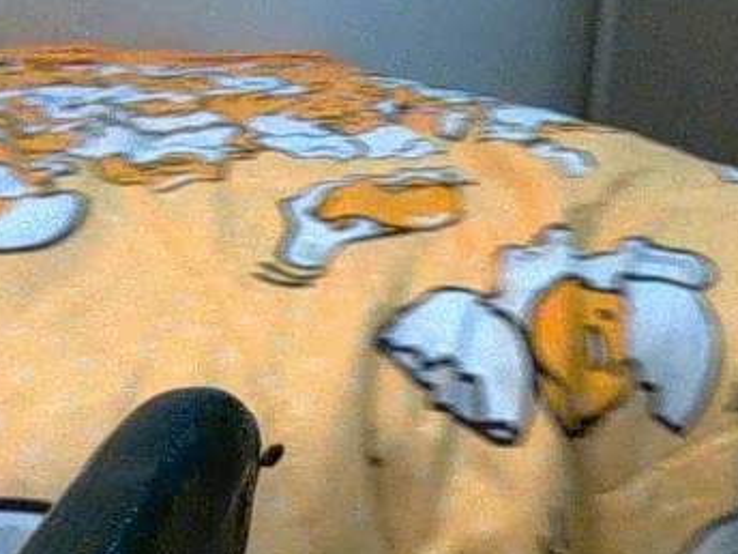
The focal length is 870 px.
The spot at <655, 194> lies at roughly 0.737 m from the camera.
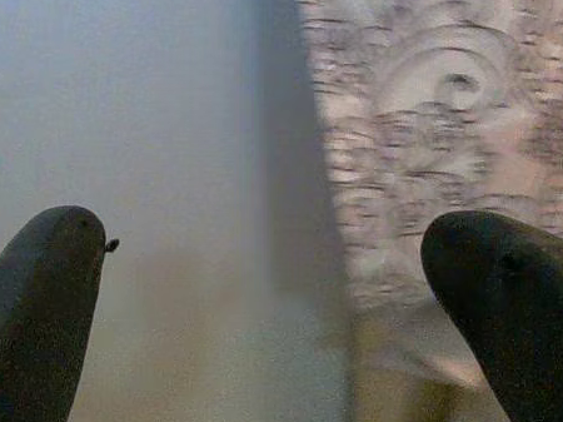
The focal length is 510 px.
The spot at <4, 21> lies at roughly 0.394 m from the camera.
